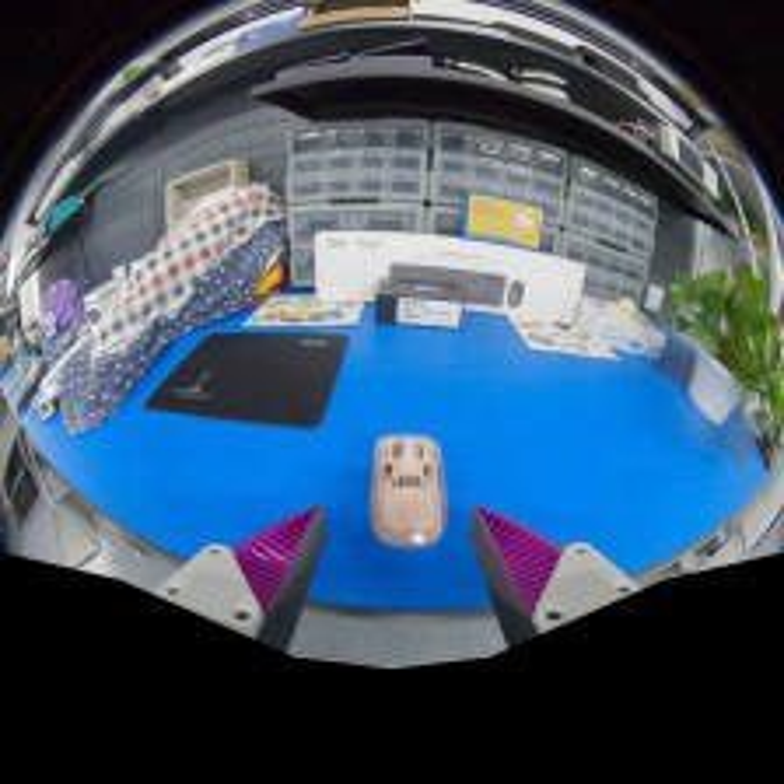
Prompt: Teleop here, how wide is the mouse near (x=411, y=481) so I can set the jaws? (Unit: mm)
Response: Approximately 55 millimetres

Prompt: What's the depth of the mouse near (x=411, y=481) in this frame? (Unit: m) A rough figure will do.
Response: Approximately 0.23 metres

